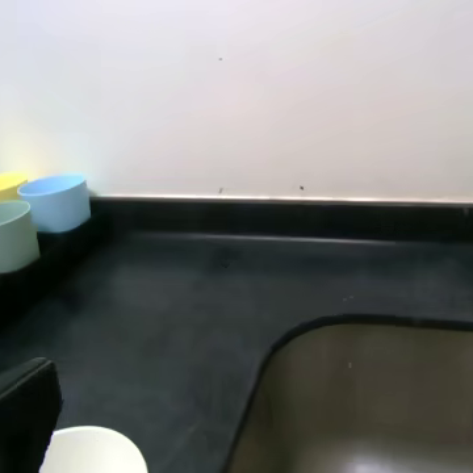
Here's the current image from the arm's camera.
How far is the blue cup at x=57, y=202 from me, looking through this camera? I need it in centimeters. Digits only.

48.0

